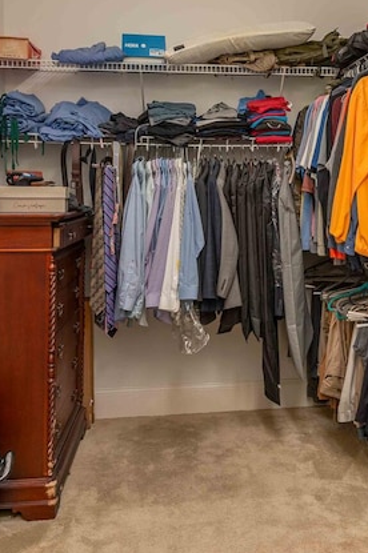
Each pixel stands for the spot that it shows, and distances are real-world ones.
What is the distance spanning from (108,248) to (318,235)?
107cm

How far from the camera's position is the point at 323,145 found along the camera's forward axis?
2.86 m

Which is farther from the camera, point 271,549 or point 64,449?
point 64,449

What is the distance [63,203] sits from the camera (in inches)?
107

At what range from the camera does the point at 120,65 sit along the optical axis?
336 cm

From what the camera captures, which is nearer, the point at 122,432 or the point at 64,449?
the point at 64,449

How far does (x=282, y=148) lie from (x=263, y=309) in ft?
3.17

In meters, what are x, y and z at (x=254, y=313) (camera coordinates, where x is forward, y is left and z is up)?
(3.23, -0.37, -0.18)

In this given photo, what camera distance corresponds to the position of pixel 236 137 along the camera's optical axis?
3.41 meters

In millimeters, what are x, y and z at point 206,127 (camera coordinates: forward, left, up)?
(3368, -121, 829)

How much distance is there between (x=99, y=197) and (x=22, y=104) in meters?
0.65

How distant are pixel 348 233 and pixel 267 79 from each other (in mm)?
1484

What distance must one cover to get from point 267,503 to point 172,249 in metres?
1.22

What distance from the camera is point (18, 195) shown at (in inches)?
109

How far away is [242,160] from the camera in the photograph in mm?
3513

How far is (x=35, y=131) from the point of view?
3.40 meters

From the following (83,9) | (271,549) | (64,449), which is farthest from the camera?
(83,9)

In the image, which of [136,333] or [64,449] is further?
[136,333]

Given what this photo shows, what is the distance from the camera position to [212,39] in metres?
3.18

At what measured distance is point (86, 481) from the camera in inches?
121

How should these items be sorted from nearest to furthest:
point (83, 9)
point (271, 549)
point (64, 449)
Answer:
point (271, 549)
point (64, 449)
point (83, 9)

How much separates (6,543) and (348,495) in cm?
134

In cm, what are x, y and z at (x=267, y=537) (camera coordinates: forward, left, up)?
(250, -33, -96)
